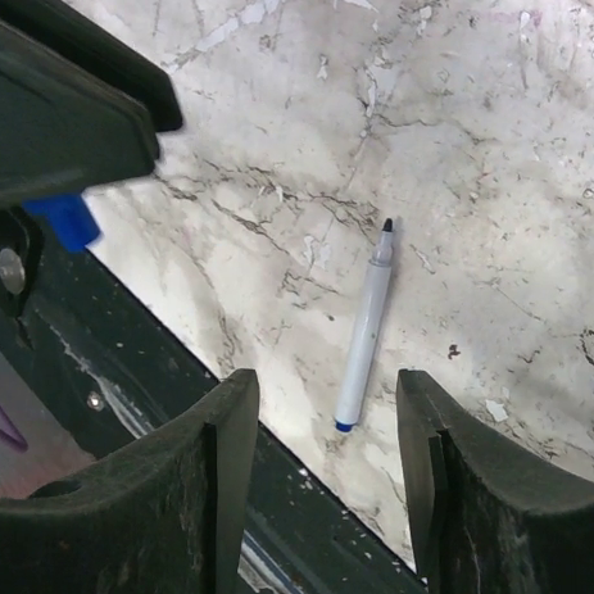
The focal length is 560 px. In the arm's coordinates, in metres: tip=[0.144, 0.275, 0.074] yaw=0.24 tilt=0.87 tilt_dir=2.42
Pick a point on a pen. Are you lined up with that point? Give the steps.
Pen: pixel (375, 289)
Where the gripper would land, going straight down: (434, 332)
Gap right in the picture ~ -0.022 m
Gap up in the picture ~ 0.016 m
Picture right, in the arm's axes = (cos(yaw), sin(yaw)) = (cos(0.24), sin(0.24)) = (0.971, 0.238)
Picture up, in the arm's axes = (-sin(yaw), cos(yaw)) = (-0.238, 0.971)
Move = gap right * picture right + gap up * picture up = -0.022 * (0.971, 0.238) + 0.016 * (-0.238, 0.971) = (-0.025, 0.010) m
New position = tip + move = (0.144, 0.275) + (-0.025, 0.010) = (0.119, 0.285) m
Distance to move = sqrt((-0.025)**2 + 0.010**2) = 0.027 m
Lined up (within 0.02 m)? 0.027 >= 0.02, so no
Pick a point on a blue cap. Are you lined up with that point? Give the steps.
Blue cap: pixel (64, 211)
Where the gripper would land, going straight down: (434, 332)
Gap right in the picture ~ -0.037 m
Gap up in the picture ~ 0.046 m
Picture right, in the arm's axes = (cos(yaw), sin(yaw)) = (cos(0.24), sin(0.24)) = (0.971, 0.238)
Picture up, in the arm's axes = (-sin(yaw), cos(yaw)) = (-0.238, 0.971)
Move = gap right * picture right + gap up * picture up = -0.037 * (0.971, 0.238) + 0.046 * (-0.238, 0.971) = (-0.047, 0.036) m
New position = tip + move = (0.144, 0.275) + (-0.047, 0.036) = (0.097, 0.311) m
Distance to move = sqrt((-0.047)**2 + 0.036**2) = 0.059 m
Lined up (within 0.02 m)? 0.059 >= 0.02, so no
